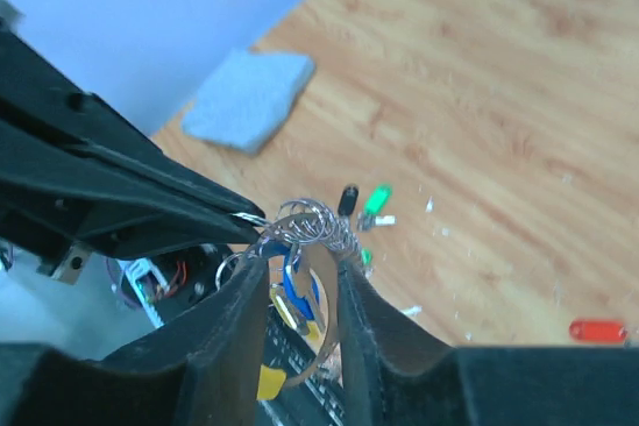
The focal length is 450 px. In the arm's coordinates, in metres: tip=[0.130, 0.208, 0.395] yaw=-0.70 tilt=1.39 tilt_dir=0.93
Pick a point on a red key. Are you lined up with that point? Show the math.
Red key: pixel (602, 331)
Spot straight below the gripper: (435, 404)
Gap right in the picture ≈ 0.171 m
Gap up in the picture ≈ 0.059 m
Picture right, in the arm's axes = (cos(yaw), sin(yaw)) = (cos(-0.70), sin(-0.70)) = (0.765, -0.644)
Picture up, in the arm's axes = (-sin(yaw), cos(yaw)) = (0.644, 0.765)
Move = gap right × picture right + gap up × picture up = 0.171 × (0.765, -0.644) + 0.059 × (0.644, 0.765) = (0.169, -0.065) m
New position = tip + move = (0.130, 0.208) + (0.169, -0.065) = (0.299, 0.143) m
Distance to move = √(0.169² + (-0.065)²) = 0.181 m
Lined up (within 0.02 m)? 0.181 ≥ 0.02, so no
